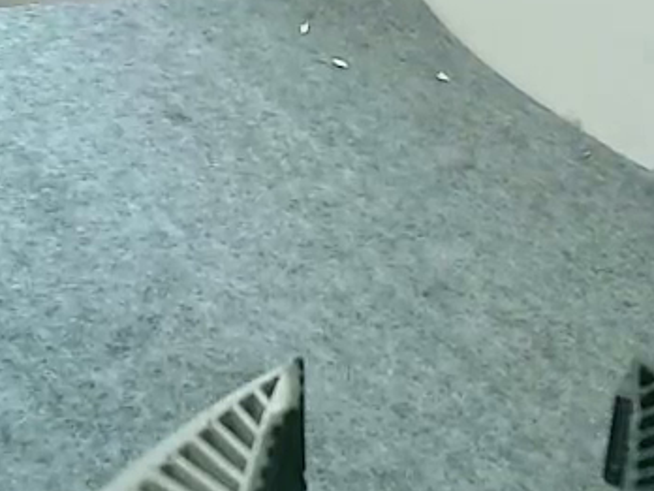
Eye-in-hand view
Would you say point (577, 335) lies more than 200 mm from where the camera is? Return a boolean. true
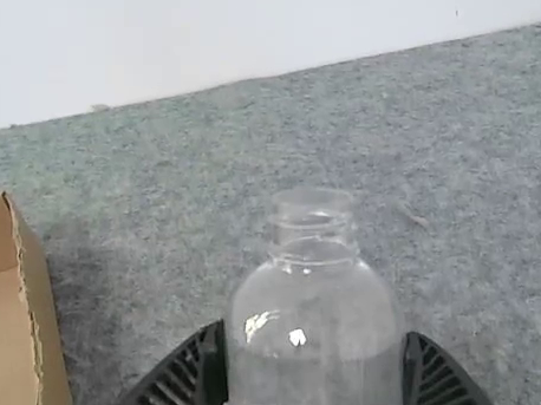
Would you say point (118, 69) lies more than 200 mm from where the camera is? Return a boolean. true
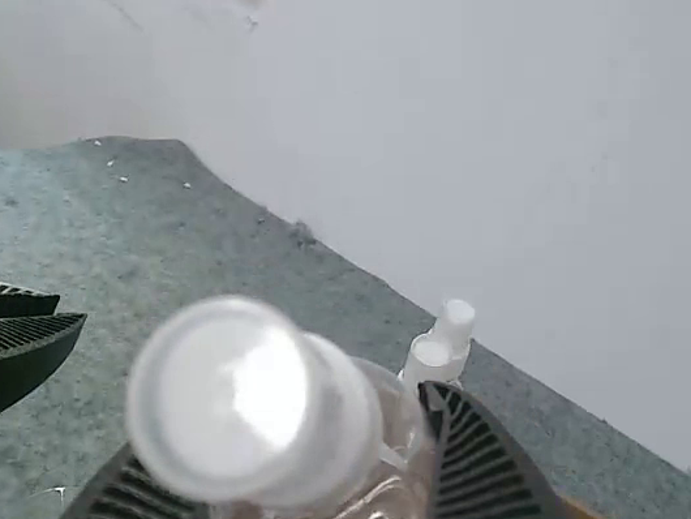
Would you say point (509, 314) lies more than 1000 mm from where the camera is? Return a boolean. false
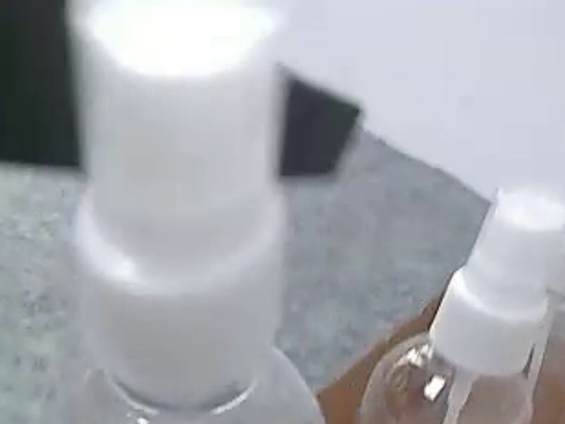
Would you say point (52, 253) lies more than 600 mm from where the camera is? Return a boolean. false
